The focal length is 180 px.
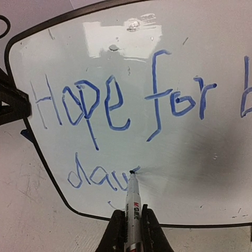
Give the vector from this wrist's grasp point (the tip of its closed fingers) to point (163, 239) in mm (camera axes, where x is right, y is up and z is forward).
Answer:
(10, 5, -31)

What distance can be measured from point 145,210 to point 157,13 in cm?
10.5

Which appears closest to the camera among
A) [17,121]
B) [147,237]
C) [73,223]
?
[147,237]

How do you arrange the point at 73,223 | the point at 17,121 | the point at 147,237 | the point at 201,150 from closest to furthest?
the point at 147,237
the point at 201,150
the point at 73,223
the point at 17,121

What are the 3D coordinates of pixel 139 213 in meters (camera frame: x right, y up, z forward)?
(0.007, -0.050, 0.094)

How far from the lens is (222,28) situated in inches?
3.10

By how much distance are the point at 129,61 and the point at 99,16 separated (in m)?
0.033

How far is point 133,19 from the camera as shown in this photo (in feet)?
0.290

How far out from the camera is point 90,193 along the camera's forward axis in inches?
6.92

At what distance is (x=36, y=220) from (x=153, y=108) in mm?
266

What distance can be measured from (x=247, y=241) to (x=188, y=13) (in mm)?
238

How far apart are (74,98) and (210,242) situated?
21.2cm

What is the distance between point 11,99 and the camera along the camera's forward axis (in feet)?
0.436

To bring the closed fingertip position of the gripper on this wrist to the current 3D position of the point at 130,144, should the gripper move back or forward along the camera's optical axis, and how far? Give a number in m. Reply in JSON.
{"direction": "forward", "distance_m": 0.037}

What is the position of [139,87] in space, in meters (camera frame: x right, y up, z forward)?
(0.008, 0.023, 0.107)

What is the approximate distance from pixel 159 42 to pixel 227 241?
22.0cm

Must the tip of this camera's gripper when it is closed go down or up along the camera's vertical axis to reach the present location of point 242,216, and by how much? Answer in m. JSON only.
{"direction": "down", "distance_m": 0.038}

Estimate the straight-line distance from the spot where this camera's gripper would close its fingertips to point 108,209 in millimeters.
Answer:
102

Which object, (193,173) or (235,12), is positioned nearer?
(235,12)

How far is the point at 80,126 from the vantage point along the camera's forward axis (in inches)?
5.32

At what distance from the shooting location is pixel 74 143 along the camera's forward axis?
0.480 ft

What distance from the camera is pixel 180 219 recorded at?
161 millimetres

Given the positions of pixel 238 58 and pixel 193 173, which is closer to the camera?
pixel 238 58

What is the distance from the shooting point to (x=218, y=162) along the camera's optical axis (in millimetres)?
117

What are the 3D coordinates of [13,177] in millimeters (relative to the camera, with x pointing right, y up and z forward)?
(-225, -102, 306)

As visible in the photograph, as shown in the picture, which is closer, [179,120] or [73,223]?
[179,120]

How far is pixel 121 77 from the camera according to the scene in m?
0.108
